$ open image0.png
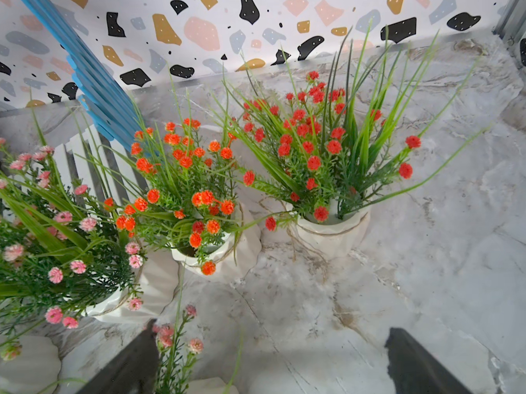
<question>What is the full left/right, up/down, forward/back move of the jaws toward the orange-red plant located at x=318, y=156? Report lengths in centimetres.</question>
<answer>right 2.8, then up 3.0, then forward 10.5</answer>
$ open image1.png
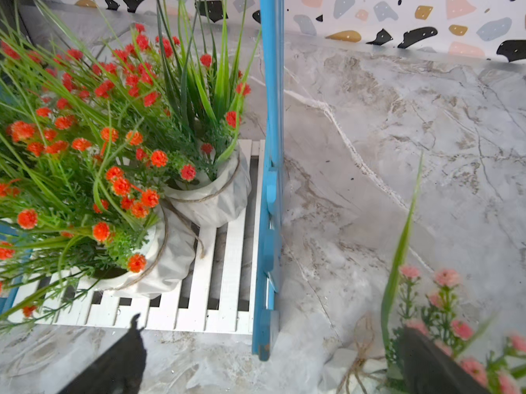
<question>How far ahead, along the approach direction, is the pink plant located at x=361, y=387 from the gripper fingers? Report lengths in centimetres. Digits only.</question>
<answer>4.9</answer>
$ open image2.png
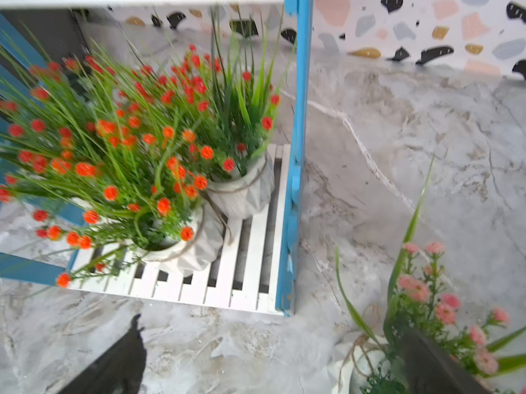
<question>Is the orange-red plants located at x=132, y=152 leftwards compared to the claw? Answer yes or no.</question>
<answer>Yes</answer>
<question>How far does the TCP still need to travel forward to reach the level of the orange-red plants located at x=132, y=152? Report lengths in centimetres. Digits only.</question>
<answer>13.5</answer>
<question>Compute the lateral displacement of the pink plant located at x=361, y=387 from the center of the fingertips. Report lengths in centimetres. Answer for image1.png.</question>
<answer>right 6.3</answer>
